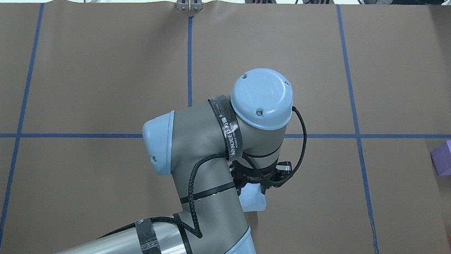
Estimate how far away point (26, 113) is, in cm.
91.5
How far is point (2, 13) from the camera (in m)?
1.024
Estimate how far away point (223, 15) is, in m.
1.026
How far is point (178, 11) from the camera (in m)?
1.024
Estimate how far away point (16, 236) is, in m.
0.810
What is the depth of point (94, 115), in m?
0.915
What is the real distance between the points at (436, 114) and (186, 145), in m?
0.762
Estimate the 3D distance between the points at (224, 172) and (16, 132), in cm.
62.9
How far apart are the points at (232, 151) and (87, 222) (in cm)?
45.5
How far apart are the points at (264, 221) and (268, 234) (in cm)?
3.1
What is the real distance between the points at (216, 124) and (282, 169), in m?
0.244
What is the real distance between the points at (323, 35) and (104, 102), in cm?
60.0
